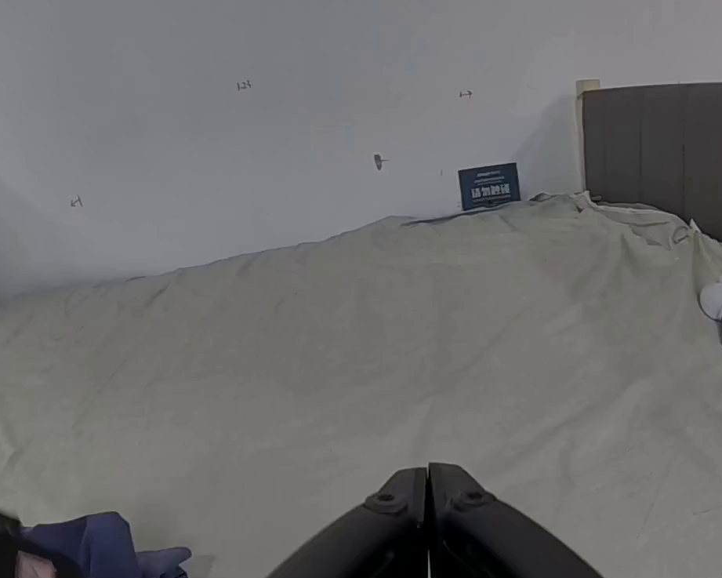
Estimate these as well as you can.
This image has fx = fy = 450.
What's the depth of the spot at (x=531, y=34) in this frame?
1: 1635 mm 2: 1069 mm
2
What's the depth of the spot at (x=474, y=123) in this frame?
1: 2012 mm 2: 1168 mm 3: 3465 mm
2
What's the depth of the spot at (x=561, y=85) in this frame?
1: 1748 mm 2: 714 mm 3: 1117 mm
3
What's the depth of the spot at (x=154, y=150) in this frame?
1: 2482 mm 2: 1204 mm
2
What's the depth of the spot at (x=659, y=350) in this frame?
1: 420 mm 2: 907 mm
1
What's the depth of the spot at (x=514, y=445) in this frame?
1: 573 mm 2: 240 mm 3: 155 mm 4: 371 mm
4
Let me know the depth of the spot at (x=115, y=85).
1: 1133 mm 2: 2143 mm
1
